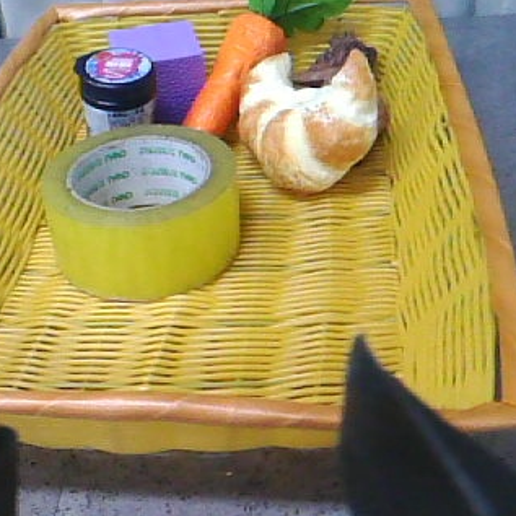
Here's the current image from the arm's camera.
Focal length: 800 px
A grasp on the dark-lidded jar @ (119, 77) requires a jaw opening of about 5 cm.
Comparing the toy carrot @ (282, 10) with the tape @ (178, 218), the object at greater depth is the toy carrot.
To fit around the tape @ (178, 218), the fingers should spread 10 cm.
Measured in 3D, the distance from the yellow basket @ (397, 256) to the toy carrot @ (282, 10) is 22 cm.
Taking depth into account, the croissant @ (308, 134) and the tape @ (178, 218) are 11 cm apart.
